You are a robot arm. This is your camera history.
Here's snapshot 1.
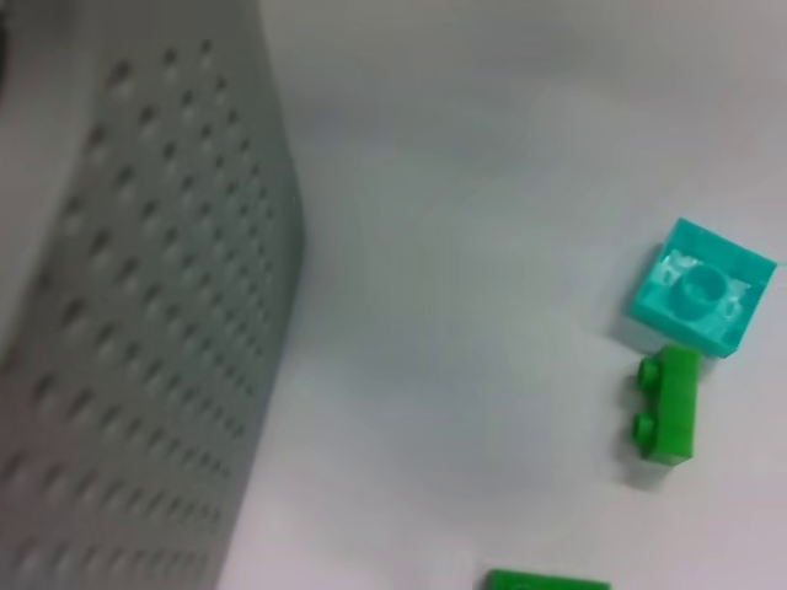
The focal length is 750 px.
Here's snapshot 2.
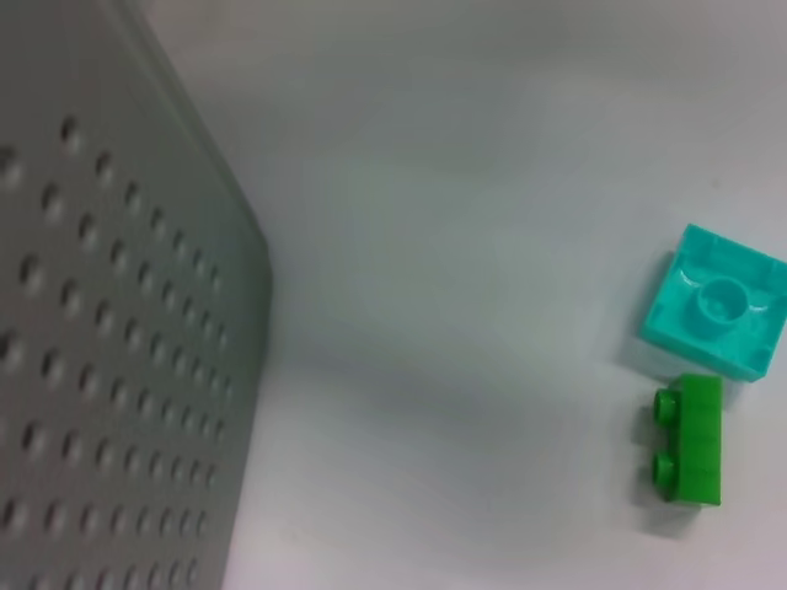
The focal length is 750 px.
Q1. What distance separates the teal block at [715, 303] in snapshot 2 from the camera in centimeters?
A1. 19.9 centimetres

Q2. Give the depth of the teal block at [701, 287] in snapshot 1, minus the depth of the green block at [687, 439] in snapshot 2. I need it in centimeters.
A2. 4.2 centimetres

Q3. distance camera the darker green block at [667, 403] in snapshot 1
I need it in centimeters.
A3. 20.9 centimetres

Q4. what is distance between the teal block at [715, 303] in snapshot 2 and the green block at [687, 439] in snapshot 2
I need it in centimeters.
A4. 3.9 centimetres

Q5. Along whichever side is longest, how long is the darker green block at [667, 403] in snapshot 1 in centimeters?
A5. 3.4 centimetres

